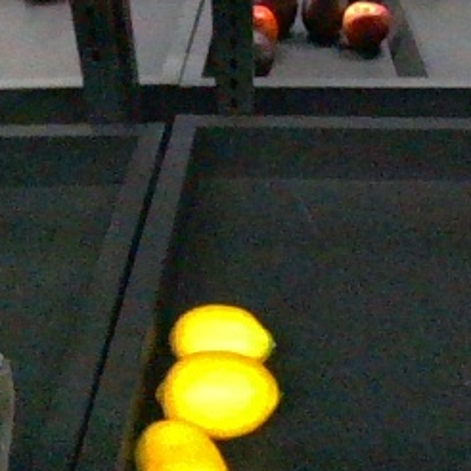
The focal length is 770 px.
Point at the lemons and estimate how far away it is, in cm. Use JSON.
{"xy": [215, 397], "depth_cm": 57.1}
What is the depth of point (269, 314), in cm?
71.8
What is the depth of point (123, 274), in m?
0.671
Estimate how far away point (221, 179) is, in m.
0.937
